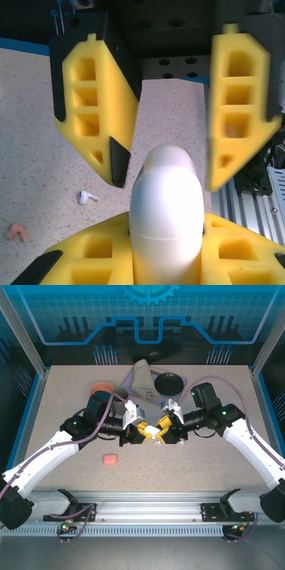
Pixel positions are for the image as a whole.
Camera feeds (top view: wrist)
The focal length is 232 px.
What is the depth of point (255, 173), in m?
0.45
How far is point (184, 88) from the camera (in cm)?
62.9
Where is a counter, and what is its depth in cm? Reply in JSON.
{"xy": [22, 118], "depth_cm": 47.4}
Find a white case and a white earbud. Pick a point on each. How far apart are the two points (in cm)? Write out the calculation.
White case: pixel (167, 190), depth ~ 6.0 cm
White earbud: pixel (86, 197), depth ~ 37.1 cm
Offset across the image ~ 14.7 cm
Depth offset = 37.1 - 6.0 = 31.1 cm
Straight-line distance = sqrt(offset across the image**2 + depth offset**2) = sqrt(14.7**2 + 31.1**2) = 34.4 cm
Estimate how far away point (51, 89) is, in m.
0.55
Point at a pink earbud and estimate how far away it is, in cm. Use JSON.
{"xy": [16, 232], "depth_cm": 32.3}
